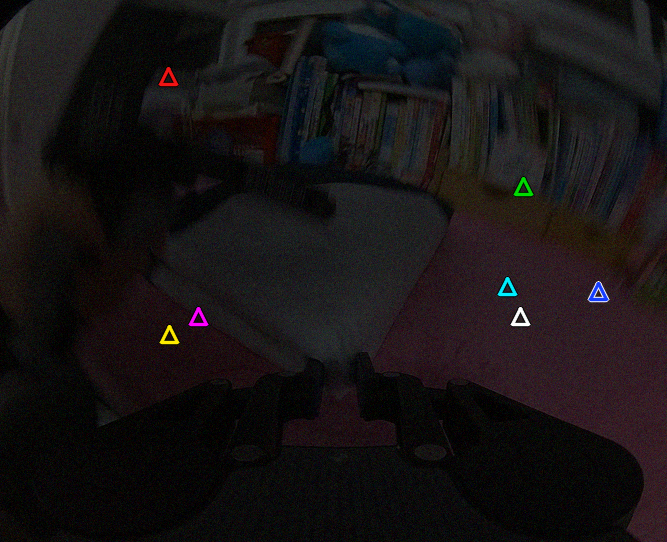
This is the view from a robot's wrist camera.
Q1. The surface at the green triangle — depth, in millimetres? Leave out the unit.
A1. 496

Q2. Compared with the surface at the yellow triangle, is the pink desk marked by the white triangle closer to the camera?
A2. no

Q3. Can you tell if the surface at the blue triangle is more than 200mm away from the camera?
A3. yes

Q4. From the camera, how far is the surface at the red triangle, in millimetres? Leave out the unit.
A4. 616

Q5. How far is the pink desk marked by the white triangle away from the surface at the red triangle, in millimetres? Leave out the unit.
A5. 960

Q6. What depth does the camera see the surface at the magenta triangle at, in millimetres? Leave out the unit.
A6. 199

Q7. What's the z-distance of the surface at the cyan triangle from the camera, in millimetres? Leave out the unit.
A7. 315

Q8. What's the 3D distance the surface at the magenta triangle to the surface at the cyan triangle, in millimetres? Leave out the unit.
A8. 308

